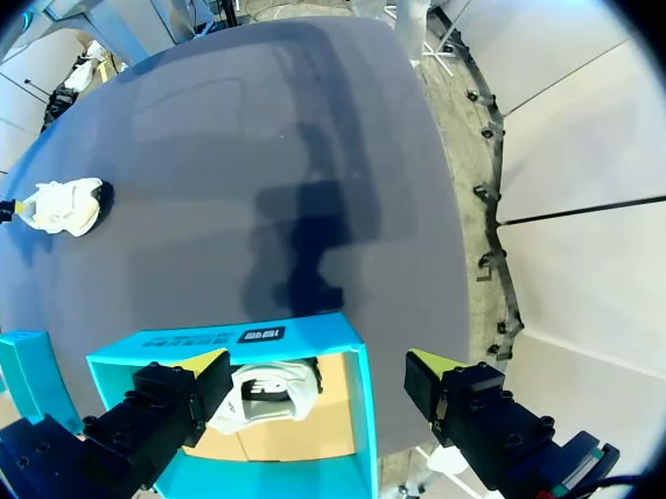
[INFO] the surface at (229,58) to the surface at (287,241) dist: 41 centimetres
[INFO] estimated 3D distance, the surface at (350,373) to the surface at (405,276): 17 centimetres
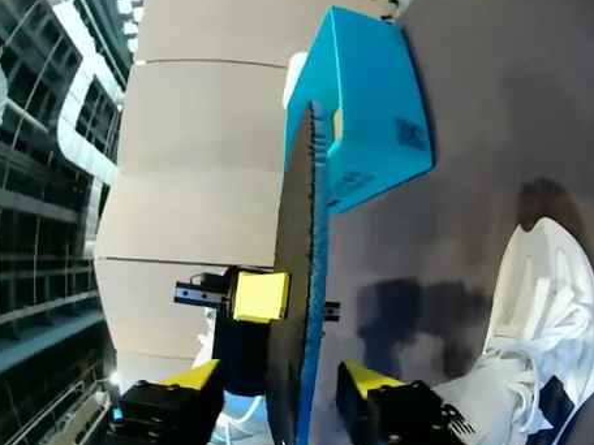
[INFO] the surface at (127,268) to the surface at (401,44) dist: 167 centimetres
[INFO] estimated 3D distance, the surface at (192,227) to the surface at (469,384): 163 centimetres
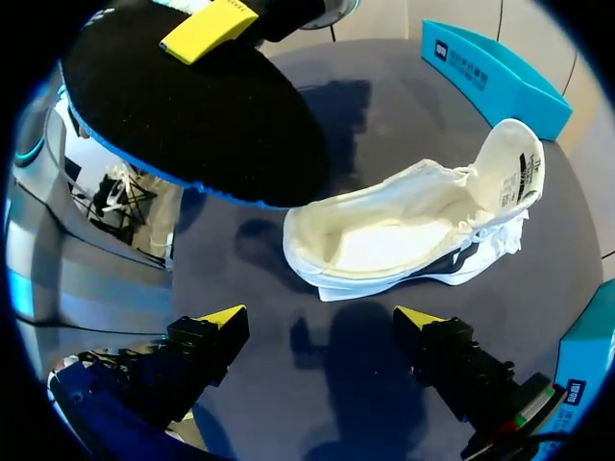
[INFO] the surface at (482,271) to the surface at (353,293) dist: 17 centimetres
[INFO] estimated 3D distance, the surface at (226,224) to the surface at (260,130): 25 centimetres
